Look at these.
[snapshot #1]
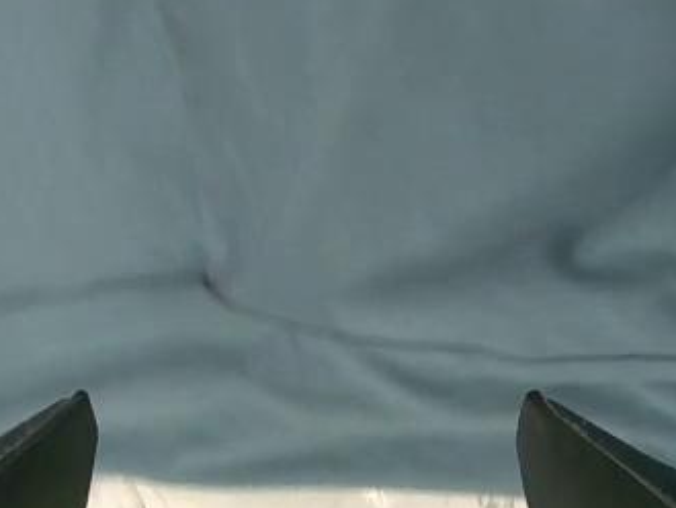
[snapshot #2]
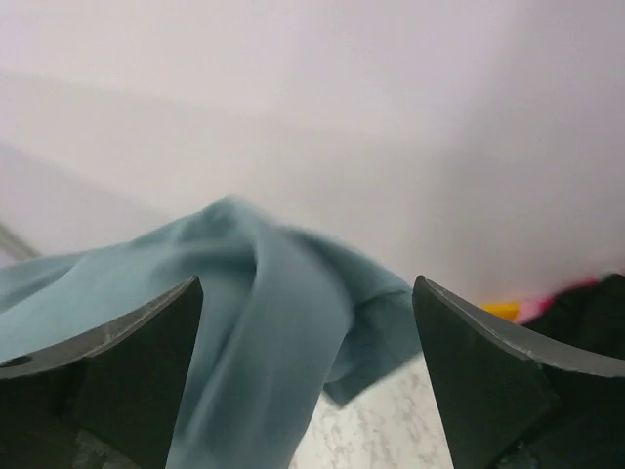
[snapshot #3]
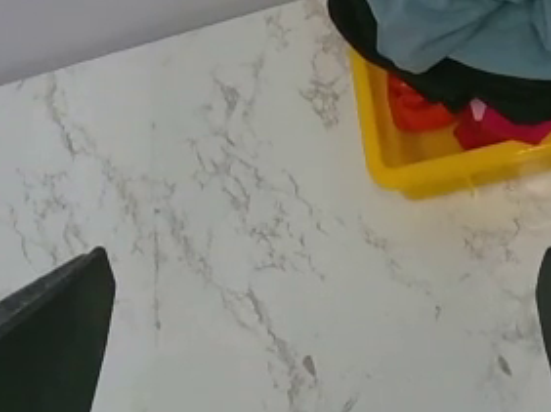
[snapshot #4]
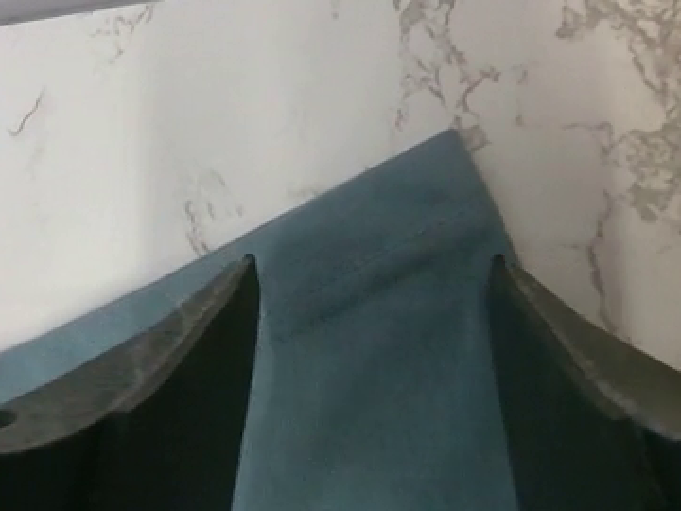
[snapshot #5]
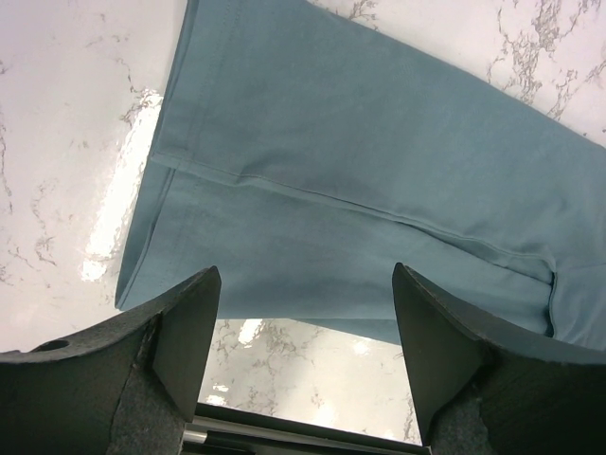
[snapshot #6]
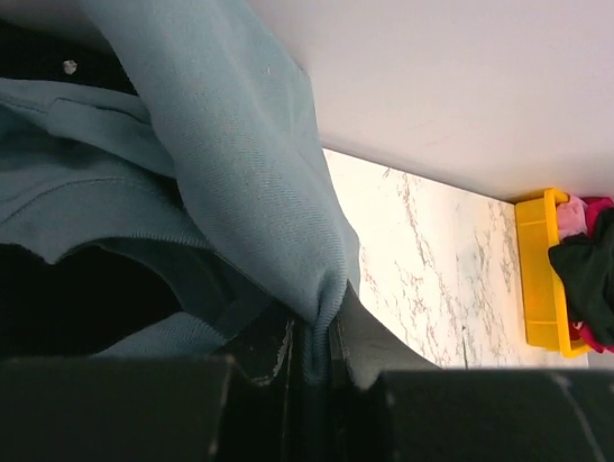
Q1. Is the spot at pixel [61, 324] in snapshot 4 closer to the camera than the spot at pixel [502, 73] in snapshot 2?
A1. yep

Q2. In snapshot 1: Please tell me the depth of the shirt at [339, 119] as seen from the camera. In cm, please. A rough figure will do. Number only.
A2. 31

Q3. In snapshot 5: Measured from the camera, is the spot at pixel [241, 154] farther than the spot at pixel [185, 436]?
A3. yep

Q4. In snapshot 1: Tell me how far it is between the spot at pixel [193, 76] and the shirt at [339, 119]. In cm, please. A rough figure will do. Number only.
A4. 7

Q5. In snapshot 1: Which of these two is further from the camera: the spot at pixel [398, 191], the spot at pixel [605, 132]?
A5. spot at pixel [398, 191]

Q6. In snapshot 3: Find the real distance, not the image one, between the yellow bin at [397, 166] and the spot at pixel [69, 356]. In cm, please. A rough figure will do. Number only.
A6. 41

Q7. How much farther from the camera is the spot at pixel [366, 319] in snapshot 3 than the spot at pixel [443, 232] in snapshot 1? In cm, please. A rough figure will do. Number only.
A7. 23

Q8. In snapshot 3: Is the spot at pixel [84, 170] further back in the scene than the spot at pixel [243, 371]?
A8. yep

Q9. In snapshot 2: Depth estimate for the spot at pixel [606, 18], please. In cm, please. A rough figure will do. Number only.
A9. 33

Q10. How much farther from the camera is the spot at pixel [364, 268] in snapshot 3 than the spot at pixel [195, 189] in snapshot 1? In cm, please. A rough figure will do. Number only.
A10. 18

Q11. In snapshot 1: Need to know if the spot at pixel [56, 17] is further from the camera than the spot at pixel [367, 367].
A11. yep

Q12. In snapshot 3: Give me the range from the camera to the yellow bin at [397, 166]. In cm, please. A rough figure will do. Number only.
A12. 53

